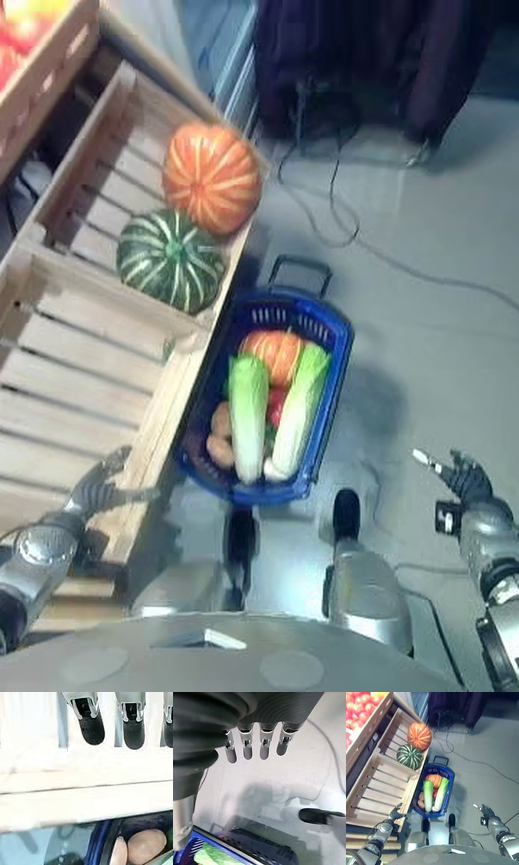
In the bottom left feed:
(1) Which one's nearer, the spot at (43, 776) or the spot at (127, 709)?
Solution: spot at (127, 709)
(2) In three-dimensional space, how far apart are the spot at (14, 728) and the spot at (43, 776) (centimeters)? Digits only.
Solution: 7.7
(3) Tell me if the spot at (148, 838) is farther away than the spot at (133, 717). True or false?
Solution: true
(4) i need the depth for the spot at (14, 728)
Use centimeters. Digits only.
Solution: 32.9
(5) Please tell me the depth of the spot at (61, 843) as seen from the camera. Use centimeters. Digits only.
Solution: 67.2
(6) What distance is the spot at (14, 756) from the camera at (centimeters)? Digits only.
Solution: 31.1
